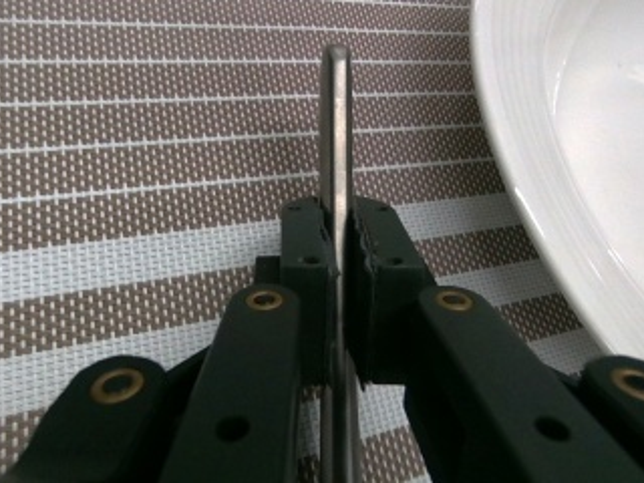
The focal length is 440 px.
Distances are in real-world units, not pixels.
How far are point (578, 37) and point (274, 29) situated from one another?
0.338 feet

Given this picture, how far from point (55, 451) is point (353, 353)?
56 mm

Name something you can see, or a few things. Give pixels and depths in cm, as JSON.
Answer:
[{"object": "knife", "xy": [339, 129], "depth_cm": 9.4}, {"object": "striped placemat", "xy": [81, 151], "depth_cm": 10.4}, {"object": "plate", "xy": [622, 151], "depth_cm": 15.2}]

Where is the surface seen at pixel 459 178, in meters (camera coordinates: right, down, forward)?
(0.042, -0.020, 0.136)

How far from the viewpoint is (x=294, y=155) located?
4.80 inches

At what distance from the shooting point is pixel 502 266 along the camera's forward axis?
0.428 feet

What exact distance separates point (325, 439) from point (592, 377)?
1.86 inches

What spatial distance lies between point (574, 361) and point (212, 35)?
14.1 centimetres

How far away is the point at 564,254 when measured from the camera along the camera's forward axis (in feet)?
0.299

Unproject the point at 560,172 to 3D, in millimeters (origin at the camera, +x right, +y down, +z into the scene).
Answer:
(57, -17, 106)

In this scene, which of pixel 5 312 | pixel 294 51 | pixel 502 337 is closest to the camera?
pixel 502 337

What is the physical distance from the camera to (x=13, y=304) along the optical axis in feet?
0.295

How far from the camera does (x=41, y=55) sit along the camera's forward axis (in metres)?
0.109

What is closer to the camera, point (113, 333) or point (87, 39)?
point (113, 333)

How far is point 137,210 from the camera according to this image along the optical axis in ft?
0.341

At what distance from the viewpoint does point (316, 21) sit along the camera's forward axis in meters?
0.140

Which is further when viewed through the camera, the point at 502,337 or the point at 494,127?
the point at 494,127

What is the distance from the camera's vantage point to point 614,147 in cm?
15.1
